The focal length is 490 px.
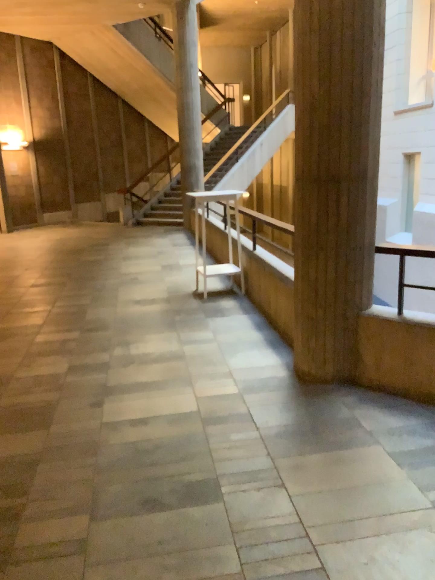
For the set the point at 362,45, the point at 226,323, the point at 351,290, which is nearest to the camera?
the point at 362,45

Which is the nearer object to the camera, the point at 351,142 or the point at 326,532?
the point at 326,532

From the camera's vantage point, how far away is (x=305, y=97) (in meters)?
3.02

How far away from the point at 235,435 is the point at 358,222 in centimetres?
152

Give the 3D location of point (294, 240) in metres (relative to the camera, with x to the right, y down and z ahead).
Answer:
(0.54, -0.30, 3.34)

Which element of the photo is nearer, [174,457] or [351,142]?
[174,457]

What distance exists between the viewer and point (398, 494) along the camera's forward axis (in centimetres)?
224

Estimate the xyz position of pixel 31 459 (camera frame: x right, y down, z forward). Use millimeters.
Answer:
(-987, 942, 2600)

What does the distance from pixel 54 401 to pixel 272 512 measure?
1745 mm

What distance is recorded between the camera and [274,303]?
171 inches

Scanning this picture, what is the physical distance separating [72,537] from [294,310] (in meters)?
2.05

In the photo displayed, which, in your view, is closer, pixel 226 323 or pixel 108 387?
pixel 108 387

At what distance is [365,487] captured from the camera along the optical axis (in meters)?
2.30

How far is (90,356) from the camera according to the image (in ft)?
13.2

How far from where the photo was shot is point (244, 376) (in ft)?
11.6

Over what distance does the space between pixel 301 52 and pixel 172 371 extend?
234cm

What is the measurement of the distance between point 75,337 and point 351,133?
2943 millimetres

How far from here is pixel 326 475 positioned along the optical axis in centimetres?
239

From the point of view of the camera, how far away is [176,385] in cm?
343

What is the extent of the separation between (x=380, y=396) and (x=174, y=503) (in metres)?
1.59

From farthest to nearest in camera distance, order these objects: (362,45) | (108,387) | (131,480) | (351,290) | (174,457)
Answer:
(108,387)
(351,290)
(362,45)
(174,457)
(131,480)

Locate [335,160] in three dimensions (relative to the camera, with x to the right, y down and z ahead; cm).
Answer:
(73, -75, 298)

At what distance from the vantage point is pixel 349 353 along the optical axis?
10.9ft
